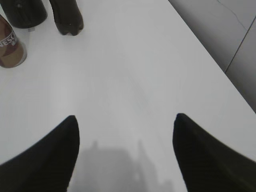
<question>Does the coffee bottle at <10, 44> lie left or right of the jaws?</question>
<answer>left</answer>
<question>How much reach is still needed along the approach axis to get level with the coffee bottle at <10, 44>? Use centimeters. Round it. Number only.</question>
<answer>23</answer>
